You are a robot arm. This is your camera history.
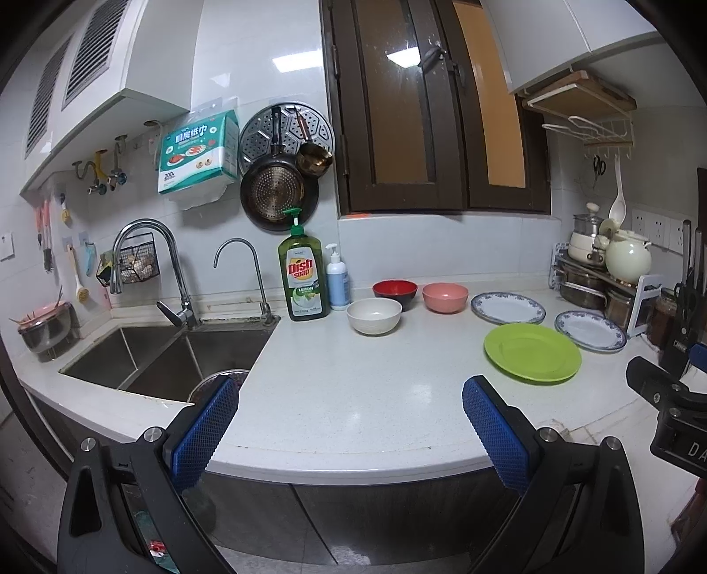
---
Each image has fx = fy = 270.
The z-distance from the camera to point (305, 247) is 635 mm.
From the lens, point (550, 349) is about 444 mm away.
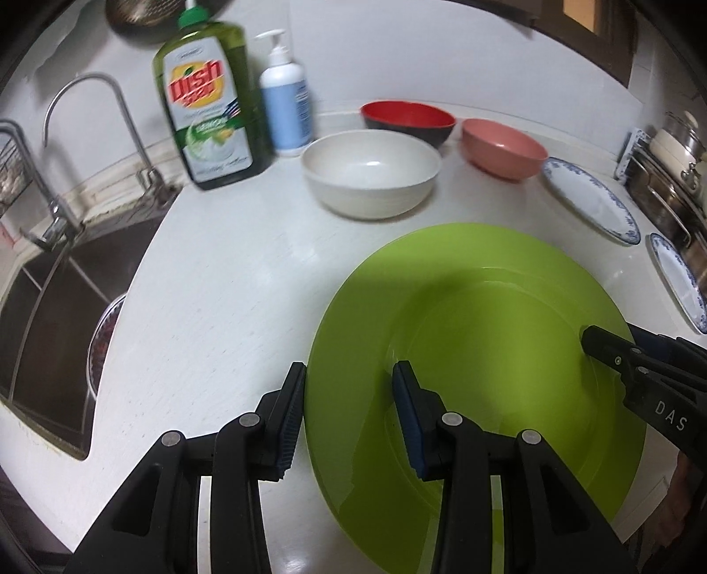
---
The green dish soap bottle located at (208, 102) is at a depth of 198 mm.
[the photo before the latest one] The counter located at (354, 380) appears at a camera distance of 454 mm.
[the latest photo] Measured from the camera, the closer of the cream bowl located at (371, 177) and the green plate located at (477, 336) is the green plate.
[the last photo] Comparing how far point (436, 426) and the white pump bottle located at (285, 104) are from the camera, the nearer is point (436, 426).
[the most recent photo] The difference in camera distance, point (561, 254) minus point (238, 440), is 82 mm.
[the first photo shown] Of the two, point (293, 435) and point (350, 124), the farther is point (350, 124).
